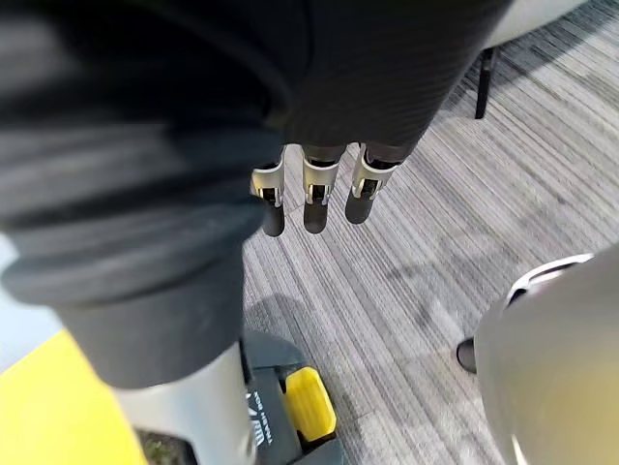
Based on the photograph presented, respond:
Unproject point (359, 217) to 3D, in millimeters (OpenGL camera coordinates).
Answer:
(36, 16, -179)

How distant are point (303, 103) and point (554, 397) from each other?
0.158 metres

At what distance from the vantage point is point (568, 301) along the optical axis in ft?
0.438

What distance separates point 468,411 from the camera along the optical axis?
0.460 m

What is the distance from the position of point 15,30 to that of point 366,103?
0.060 metres

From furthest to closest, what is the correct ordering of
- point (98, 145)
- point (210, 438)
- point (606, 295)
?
point (606, 295) → point (210, 438) → point (98, 145)

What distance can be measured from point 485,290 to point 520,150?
0.269 meters

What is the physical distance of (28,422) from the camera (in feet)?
0.888

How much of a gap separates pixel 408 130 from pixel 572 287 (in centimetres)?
12.3

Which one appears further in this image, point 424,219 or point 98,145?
point 424,219

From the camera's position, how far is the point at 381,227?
602mm

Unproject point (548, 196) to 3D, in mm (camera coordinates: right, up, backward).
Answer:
(424, 81, -498)

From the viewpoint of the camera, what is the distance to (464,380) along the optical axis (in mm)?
473

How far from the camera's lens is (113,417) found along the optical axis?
0.783ft

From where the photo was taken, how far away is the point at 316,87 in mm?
61

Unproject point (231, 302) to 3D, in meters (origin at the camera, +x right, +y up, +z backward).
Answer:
(-0.015, -0.013, -0.063)

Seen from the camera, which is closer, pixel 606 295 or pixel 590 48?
pixel 606 295

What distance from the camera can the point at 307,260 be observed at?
652mm

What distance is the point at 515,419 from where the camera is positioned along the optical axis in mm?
144

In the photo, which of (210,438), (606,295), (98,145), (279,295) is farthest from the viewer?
(279,295)

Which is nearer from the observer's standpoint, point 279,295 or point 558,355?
point 558,355

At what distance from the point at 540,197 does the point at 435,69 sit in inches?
23.18

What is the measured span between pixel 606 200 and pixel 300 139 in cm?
62.4
